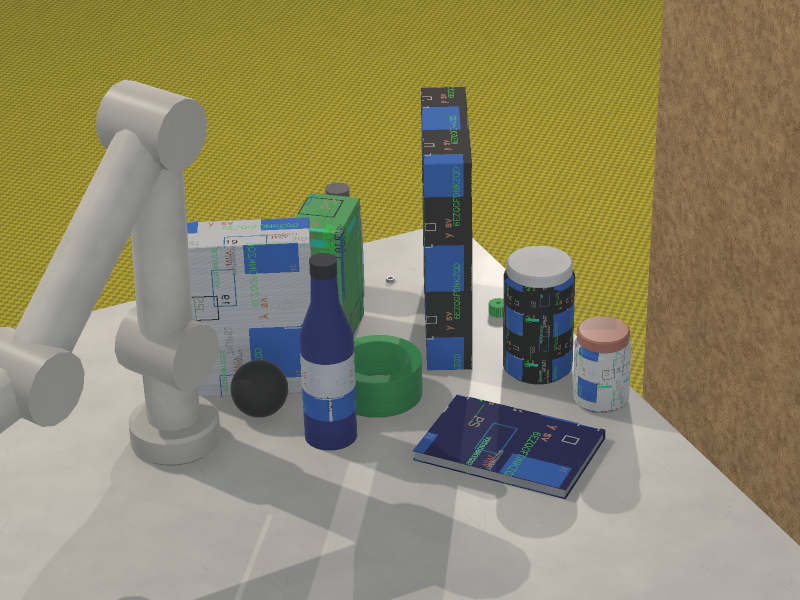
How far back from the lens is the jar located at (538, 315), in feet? Approx. 7.4 feet.
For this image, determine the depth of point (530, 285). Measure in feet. Approx. 7.4 feet.
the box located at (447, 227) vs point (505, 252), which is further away Point (505, 252).
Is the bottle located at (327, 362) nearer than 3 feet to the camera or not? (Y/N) N.
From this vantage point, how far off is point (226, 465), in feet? Approx. 7.2 feet.
